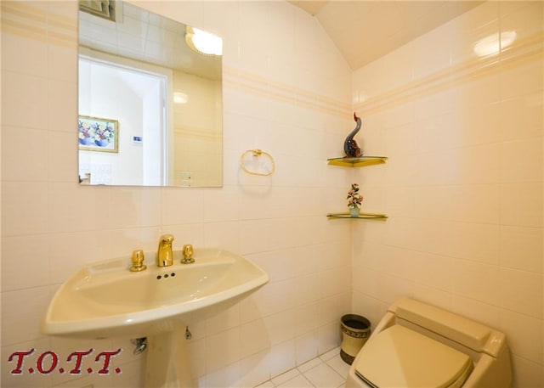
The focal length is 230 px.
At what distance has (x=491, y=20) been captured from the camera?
3.63 feet

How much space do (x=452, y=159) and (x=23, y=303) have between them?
6.44 ft

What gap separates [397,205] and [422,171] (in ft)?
0.80

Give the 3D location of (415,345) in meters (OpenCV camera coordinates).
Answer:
(0.66, 0.70, 1.07)

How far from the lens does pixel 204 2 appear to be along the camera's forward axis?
116 centimetres

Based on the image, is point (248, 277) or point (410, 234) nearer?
point (248, 277)

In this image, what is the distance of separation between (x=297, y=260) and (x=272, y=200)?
0.42 meters

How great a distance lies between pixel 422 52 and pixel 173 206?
1.63m

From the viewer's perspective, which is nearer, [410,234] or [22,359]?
[22,359]

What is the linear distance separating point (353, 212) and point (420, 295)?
2.00 feet

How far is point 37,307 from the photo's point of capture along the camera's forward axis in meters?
0.84

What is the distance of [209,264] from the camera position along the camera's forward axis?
1.01 meters

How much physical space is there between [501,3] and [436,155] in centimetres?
72

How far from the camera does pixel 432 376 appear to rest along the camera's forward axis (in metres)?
0.89

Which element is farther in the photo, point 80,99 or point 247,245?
point 247,245

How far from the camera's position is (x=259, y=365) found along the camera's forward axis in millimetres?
1312

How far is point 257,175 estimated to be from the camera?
1.29 m

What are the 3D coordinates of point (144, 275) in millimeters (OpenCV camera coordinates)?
(-493, 317, 897)

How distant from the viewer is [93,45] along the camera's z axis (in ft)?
3.03

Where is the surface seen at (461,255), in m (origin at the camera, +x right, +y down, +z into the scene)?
(0.98, 0.32, 1.20)

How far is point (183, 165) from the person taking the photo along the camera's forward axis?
3.61ft
